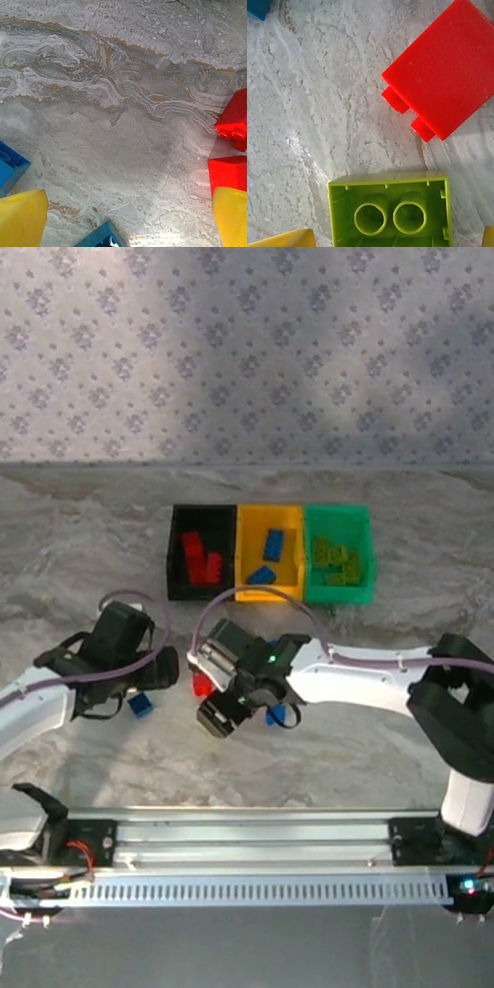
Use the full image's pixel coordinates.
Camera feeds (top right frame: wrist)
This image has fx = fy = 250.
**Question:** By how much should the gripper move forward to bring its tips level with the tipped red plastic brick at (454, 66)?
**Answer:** 1.7 centimeters

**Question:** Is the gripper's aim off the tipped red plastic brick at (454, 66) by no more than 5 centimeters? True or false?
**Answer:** false

